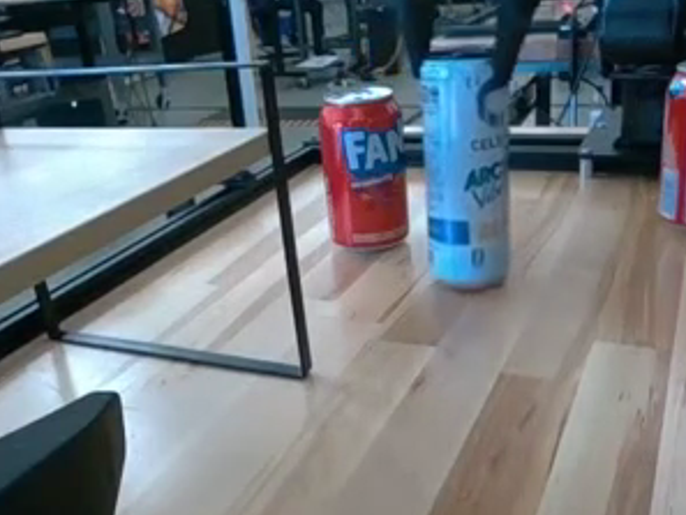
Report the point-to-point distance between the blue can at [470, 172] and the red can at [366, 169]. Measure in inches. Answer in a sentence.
Taking depth into account, the blue can at [470, 172] and the red can at [366, 169] are 4.3 inches apart.
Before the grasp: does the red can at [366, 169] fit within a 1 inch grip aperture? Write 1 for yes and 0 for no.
0
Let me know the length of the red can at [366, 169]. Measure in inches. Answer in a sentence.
In real life, the red can at [366, 169] is about 5.0 inches long.
